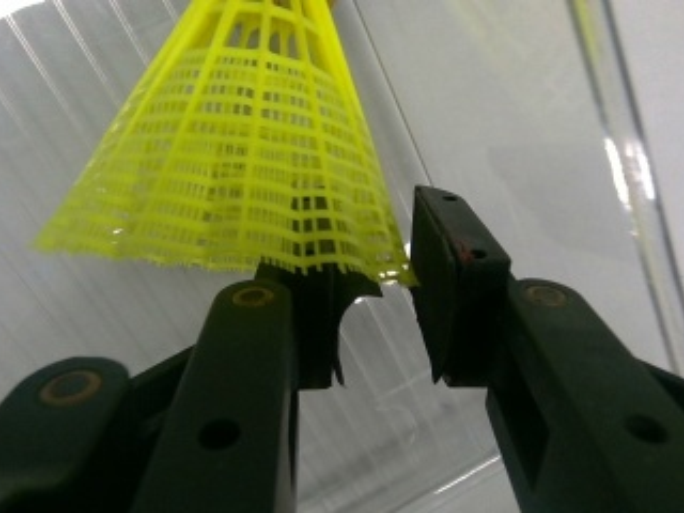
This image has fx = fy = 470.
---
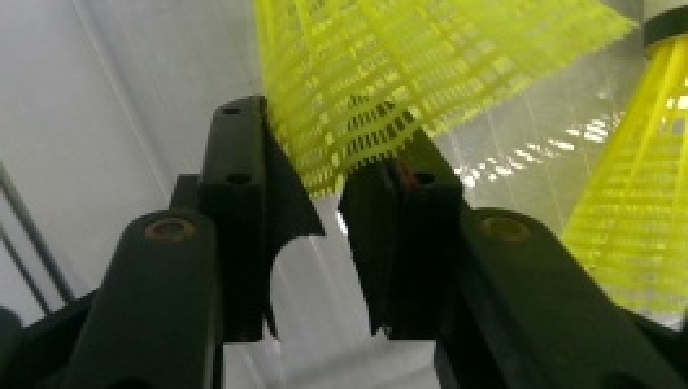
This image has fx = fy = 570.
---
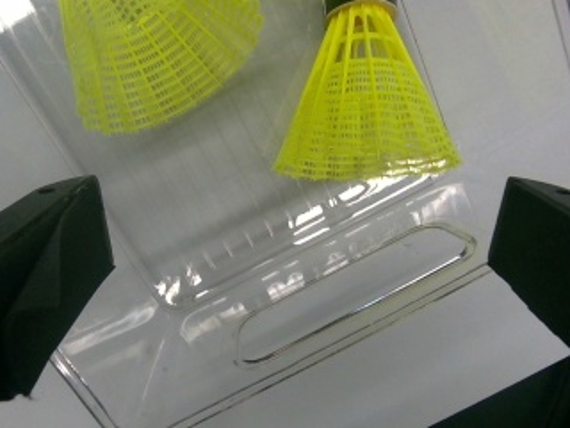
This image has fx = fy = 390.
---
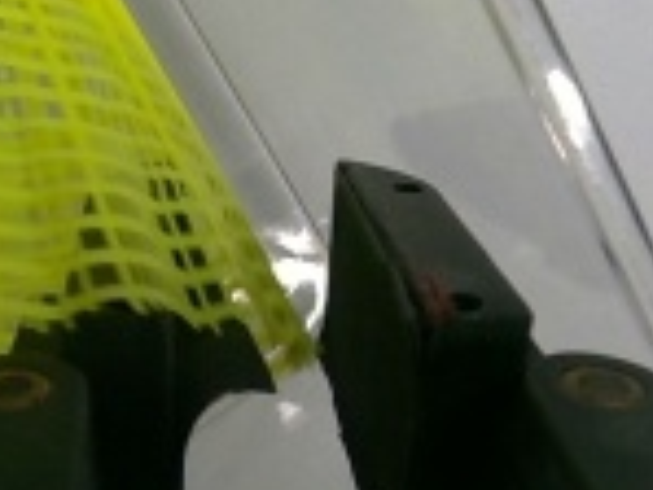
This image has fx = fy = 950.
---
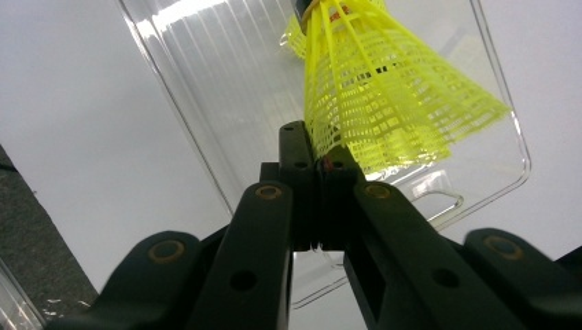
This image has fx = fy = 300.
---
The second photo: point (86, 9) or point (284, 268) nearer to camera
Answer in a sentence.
That would be point (86, 9).
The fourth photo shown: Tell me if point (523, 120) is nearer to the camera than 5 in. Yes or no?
no
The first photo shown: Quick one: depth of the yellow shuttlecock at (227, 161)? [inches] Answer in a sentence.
It's 3.0 in away.
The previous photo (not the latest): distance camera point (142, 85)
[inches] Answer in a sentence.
It's 3.8 in away.
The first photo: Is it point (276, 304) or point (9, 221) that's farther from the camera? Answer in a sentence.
It's point (9, 221).
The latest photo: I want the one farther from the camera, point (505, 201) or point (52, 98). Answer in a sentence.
Point (505, 201) is deeper.
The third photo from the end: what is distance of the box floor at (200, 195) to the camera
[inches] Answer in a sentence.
Its depth is about 6.7 in.
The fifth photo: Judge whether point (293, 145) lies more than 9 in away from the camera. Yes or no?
no
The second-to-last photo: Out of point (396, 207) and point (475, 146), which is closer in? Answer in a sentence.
It's point (396, 207).
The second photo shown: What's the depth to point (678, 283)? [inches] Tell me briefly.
Somewhere near 4.3 in.
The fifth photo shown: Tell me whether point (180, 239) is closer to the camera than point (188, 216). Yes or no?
yes
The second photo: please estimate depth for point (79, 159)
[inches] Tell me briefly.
Estimated at 5.1 in.
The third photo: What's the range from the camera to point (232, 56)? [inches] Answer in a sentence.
I'd say 6.0 in.
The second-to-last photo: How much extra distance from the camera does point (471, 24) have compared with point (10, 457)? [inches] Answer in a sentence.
It's 3.3 in deeper.
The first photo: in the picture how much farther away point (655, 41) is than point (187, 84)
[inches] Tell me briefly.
Roughly 2.0 in.
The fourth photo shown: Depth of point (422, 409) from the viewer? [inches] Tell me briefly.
3.3 in, roughly.
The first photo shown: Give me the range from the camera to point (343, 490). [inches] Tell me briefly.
5.8 in from the camera.
